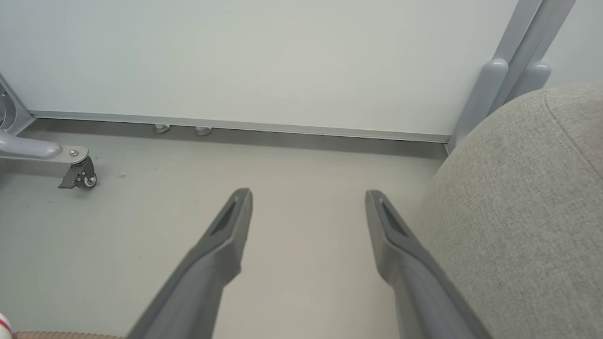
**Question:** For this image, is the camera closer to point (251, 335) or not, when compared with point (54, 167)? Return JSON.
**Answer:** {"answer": true}

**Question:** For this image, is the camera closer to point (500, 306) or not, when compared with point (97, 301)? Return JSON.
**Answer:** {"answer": true}

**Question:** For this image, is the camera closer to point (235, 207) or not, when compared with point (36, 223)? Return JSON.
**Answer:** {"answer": true}

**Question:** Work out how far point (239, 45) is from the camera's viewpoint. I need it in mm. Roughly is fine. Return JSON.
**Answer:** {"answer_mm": 449}

